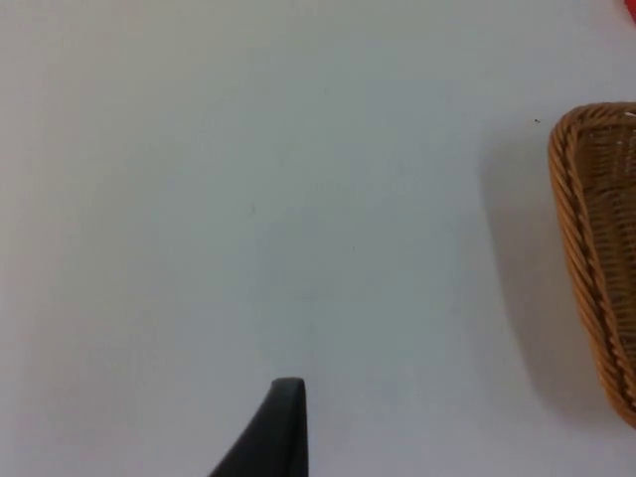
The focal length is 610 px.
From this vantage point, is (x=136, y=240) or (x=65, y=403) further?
(x=136, y=240)

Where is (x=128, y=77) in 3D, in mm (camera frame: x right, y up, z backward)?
(-144, 129, -458)

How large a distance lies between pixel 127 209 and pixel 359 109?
179mm

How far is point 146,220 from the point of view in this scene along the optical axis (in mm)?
413

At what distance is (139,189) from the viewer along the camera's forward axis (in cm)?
42.2

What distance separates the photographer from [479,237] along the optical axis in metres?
0.409

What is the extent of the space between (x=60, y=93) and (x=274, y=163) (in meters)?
0.169

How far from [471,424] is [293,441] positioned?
29.6 centimetres

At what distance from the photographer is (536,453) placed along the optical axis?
0.357 metres

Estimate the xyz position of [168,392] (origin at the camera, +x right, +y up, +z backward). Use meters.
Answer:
(-0.093, -0.086, -0.369)

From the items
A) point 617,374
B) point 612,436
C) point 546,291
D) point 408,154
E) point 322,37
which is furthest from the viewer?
point 322,37

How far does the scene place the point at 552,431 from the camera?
36.1cm

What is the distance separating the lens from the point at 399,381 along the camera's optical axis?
0.372 m

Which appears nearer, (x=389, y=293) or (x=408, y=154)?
(x=389, y=293)

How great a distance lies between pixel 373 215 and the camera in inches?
16.33

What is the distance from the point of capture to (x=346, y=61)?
1.524ft

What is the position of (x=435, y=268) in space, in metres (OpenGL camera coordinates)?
(0.075, -0.013, -0.400)

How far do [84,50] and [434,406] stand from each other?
363 mm

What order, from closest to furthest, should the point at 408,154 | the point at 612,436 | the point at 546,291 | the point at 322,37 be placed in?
the point at 612,436
the point at 546,291
the point at 408,154
the point at 322,37

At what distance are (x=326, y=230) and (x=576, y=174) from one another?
0.516 ft

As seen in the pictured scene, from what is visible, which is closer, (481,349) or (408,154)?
(481,349)

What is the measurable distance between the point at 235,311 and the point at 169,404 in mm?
68

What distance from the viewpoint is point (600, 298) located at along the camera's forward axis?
0.331 metres
